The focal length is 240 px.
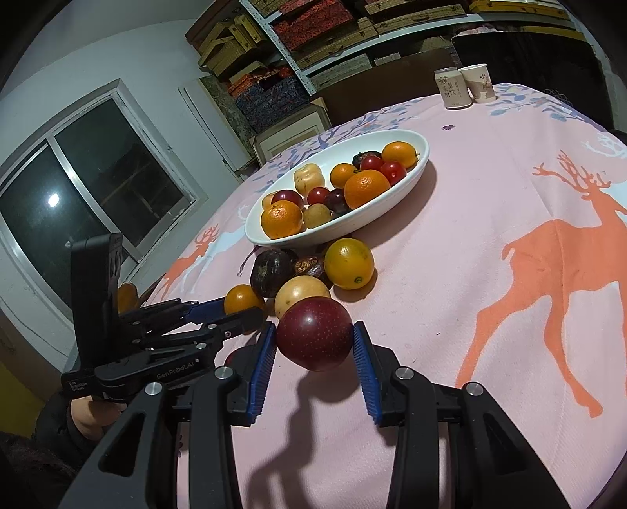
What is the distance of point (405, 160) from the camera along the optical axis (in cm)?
23.8

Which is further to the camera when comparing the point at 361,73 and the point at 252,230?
the point at 361,73

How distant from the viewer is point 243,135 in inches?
62.97

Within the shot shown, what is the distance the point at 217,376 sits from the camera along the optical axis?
0.234 feet

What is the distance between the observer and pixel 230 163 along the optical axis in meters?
1.548

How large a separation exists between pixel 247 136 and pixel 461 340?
6.380 ft

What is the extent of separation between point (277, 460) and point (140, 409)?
0.318ft

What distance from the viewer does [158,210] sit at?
1.254 metres

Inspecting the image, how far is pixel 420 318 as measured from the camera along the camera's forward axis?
0.441ft

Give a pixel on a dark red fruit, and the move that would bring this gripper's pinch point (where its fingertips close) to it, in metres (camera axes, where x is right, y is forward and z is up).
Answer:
(316, 341), offset (-0.001, -0.024, 0.003)

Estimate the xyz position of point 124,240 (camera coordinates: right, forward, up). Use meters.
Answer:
(-1.093, 1.059, 0.153)

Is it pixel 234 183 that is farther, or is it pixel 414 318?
pixel 234 183

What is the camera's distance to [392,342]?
13.4cm

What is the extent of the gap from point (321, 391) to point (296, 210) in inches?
7.40

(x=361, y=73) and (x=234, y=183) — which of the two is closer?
(x=361, y=73)

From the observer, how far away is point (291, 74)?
4.091ft

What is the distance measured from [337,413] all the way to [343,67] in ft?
5.192

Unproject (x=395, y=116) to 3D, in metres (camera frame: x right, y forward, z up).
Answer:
(0.191, 0.474, 0.360)
